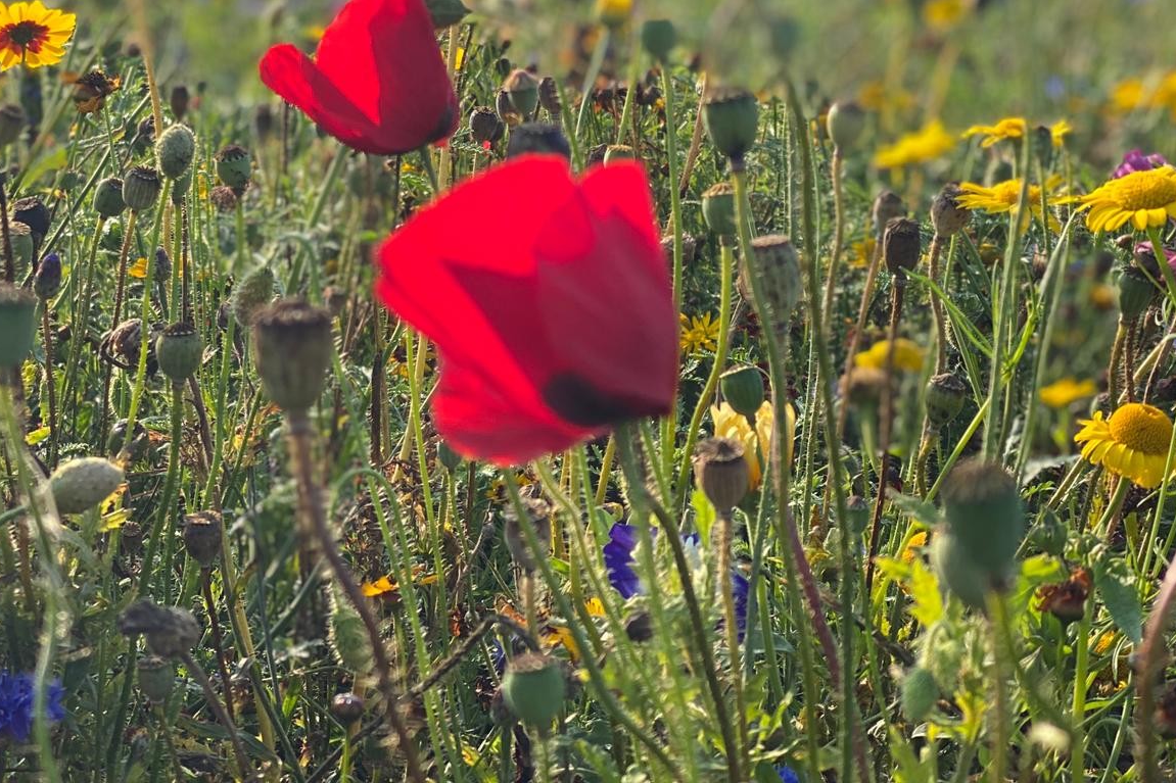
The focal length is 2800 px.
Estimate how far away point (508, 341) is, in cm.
45.1
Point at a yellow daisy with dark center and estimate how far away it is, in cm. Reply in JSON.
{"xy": [1132, 444], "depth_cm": 58.2}
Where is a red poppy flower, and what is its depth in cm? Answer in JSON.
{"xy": [538, 305], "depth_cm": 44.8}
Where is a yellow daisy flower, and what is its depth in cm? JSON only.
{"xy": [1145, 200], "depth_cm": 58.9}
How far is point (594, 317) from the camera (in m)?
0.448
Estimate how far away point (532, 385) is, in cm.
45.2
